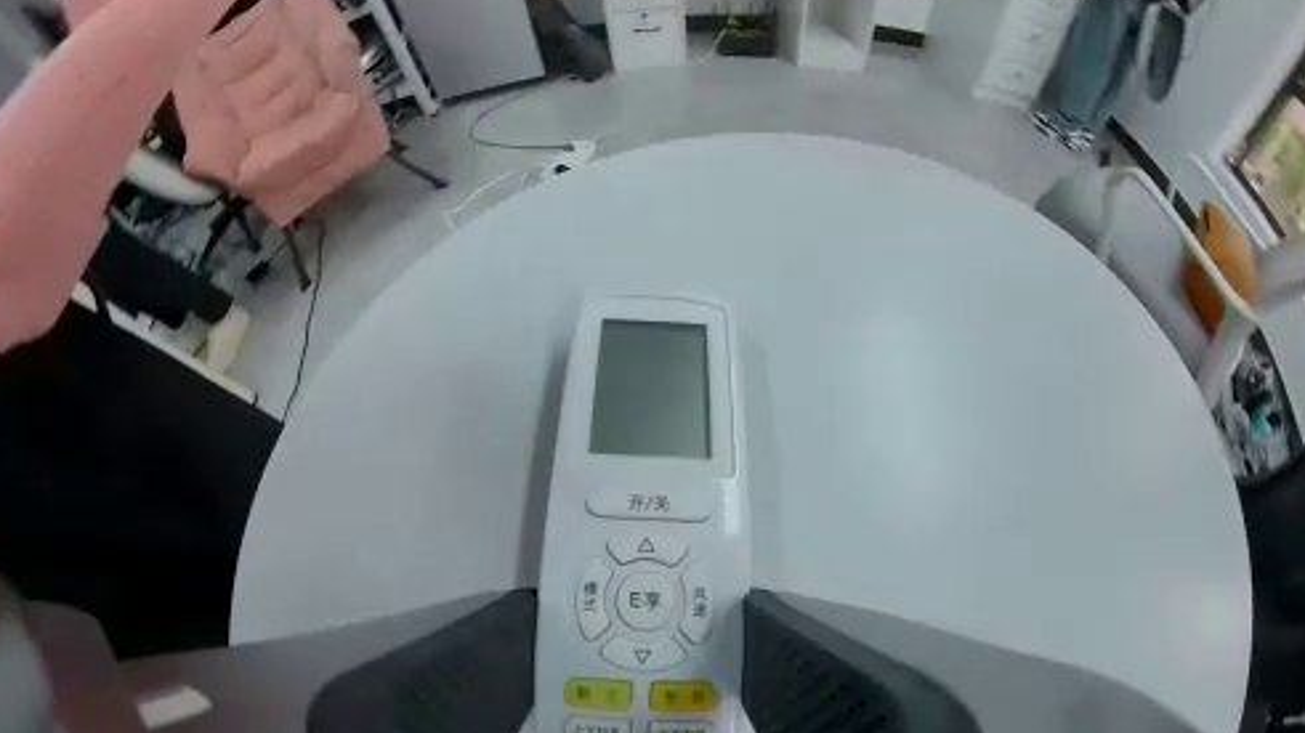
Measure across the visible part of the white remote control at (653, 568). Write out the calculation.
Real size ≈ 5.0 cm
Edge pixels: (543, 561), (748, 574)
Apparent size = √((748 − 543)² + (574 − 561)²) = 205 px
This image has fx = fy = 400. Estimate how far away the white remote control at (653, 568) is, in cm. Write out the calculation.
Distance from the camera = focal length × real size / apparent size = 400 × 5.0 / 205 = 9.8 cm
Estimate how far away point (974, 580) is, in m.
0.10
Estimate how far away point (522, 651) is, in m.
0.08
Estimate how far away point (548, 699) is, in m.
0.08
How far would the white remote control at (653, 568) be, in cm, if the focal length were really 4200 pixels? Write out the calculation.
Distance from the camera = focal length × real size / apparent size = 4200 × 5.0 / 205 = 102.4 cm
